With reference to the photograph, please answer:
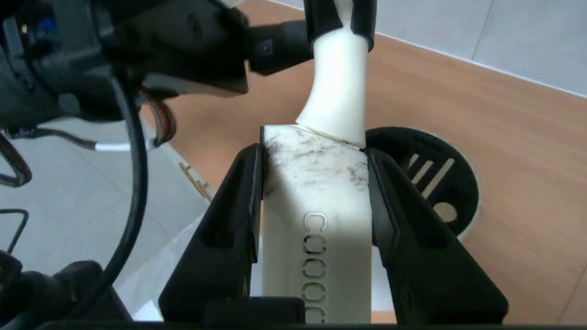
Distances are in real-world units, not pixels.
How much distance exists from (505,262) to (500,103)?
0.345 meters

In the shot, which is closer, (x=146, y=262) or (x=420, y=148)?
(x=420, y=148)

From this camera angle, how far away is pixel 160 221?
1.274 m

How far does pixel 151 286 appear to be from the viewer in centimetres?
123.2

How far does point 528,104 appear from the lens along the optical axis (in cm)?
59.2

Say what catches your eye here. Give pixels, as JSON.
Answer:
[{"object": "blade", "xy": [316, 243]}]

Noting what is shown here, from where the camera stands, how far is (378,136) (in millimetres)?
334

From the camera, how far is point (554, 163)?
19.79 inches

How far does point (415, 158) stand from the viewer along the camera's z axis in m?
0.318

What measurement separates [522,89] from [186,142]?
735mm

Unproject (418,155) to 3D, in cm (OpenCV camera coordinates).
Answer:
(13.4, -1.0, 31.8)

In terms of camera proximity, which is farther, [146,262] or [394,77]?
[146,262]

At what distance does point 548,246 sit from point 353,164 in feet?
1.536

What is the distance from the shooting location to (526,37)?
1.870 ft

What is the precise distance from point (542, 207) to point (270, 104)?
56.3 cm

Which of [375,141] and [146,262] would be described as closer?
[375,141]

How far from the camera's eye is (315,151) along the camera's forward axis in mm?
126

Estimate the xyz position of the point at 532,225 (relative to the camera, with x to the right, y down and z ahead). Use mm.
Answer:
(360, 91, 447)
